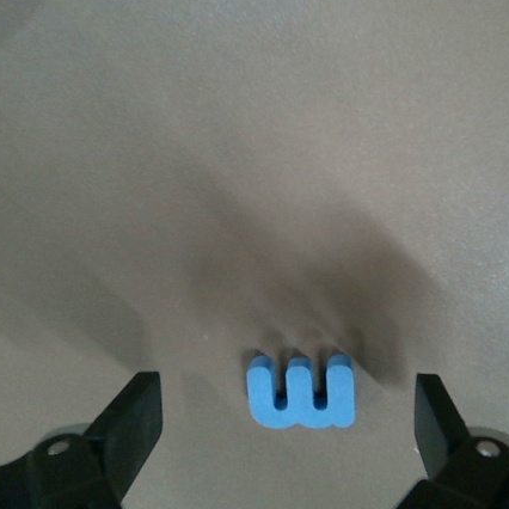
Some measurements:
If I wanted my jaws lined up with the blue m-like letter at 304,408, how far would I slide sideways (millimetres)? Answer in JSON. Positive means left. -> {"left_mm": -6}
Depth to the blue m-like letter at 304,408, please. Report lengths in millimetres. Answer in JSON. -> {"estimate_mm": 158}
